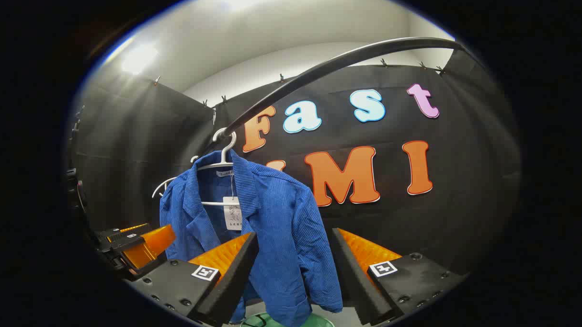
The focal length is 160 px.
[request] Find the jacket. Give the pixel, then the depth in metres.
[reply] <250, 227>, 0.28 m
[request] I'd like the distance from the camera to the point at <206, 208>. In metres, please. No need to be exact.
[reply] 0.33 m
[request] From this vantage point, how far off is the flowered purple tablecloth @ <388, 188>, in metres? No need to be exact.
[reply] Not in the image
